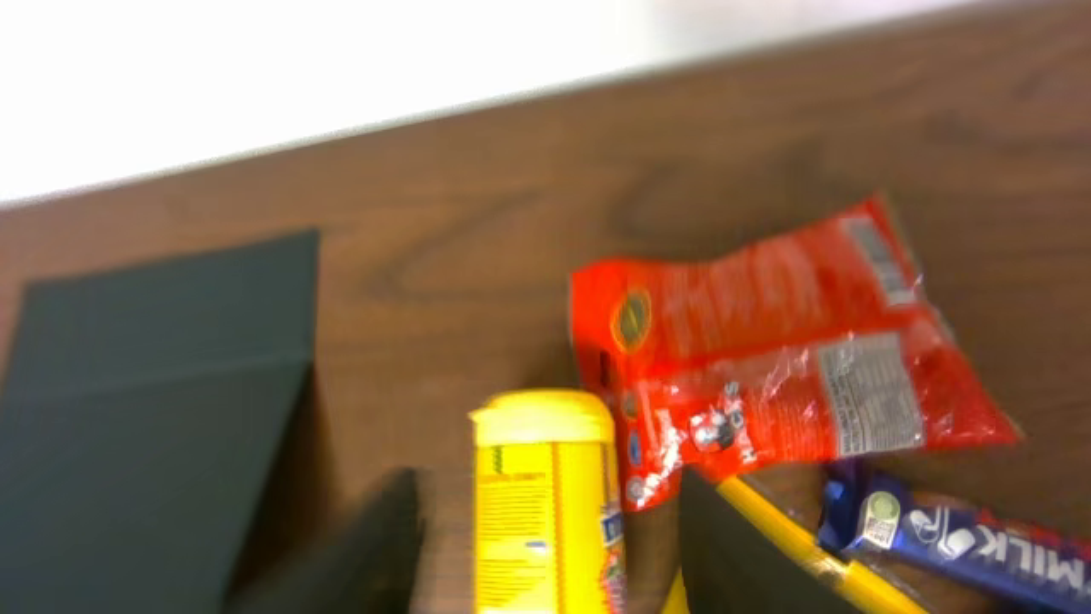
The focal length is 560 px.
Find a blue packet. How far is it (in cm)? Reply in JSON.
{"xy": [1010, 556], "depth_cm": 19.4}
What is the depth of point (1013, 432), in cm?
21.2
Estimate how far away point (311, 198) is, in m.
0.325
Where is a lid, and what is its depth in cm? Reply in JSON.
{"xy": [529, 417], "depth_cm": 20.8}
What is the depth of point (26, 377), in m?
0.319
